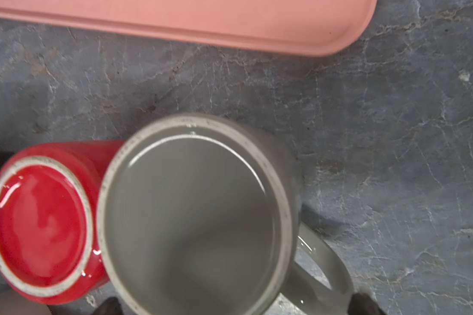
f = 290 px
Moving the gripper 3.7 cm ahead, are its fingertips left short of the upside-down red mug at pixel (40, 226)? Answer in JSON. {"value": true}
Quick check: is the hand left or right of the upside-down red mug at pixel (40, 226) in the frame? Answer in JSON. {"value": "right"}
